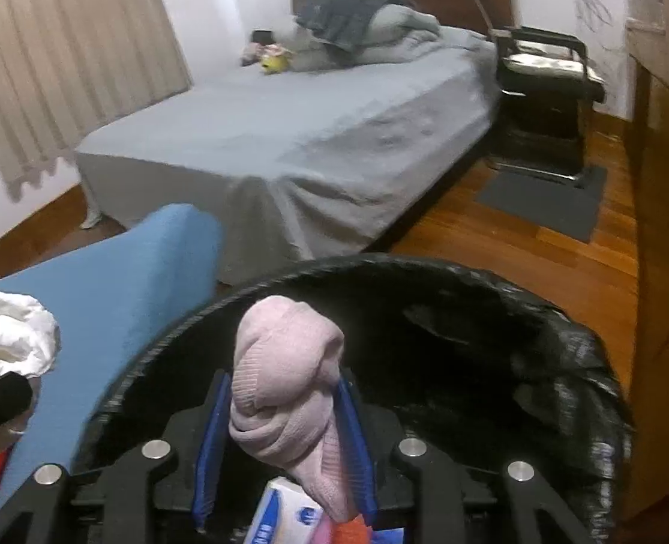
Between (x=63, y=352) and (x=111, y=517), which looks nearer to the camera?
(x=111, y=517)

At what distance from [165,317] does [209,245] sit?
179 mm

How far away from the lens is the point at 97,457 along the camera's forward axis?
0.179m

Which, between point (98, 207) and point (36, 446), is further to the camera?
point (98, 207)

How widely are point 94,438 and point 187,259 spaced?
0.287 metres

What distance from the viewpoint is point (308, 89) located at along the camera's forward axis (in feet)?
3.963

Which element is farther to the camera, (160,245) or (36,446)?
(160,245)

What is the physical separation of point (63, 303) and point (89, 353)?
12.5 centimetres

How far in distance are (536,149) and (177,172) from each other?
1588 millimetres

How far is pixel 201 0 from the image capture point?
2291mm

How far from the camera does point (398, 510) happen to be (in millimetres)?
65

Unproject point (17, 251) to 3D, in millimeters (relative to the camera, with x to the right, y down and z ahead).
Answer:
(-2116, -160, 1796)

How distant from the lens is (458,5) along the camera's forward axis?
176.3cm

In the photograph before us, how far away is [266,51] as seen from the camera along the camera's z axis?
261.8 cm

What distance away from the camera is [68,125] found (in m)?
1.831

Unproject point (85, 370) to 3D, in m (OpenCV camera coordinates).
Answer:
(-0.222, 0.089, 0.268)

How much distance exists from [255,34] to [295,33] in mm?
1618

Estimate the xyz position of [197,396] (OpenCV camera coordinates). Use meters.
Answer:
(-0.108, 0.100, 0.268)

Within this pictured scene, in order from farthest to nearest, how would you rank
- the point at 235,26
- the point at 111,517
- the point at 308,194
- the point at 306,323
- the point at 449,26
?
the point at 235,26, the point at 449,26, the point at 308,194, the point at 306,323, the point at 111,517

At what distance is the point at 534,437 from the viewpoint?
0.597ft

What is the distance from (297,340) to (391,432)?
35 millimetres

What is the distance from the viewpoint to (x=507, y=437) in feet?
0.702

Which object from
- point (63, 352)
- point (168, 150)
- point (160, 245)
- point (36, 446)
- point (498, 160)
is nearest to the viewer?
point (36, 446)
